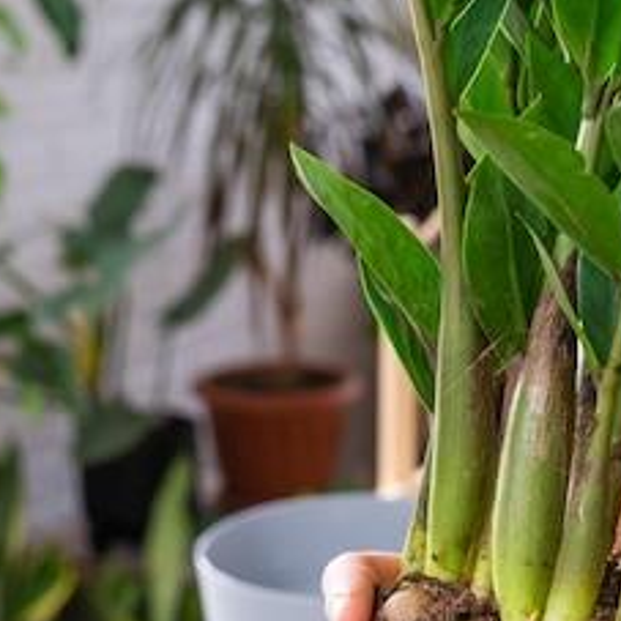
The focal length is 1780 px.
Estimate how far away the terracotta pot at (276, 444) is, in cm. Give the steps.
Opposite edges: (195, 389), (357, 389)
Actual size: about 30.9 cm
Apparent size = 357 - 195 = 162 px
Depth = focal length * actual size / apparent size = 1780 * 30.9 / 162 = 339.5 cm
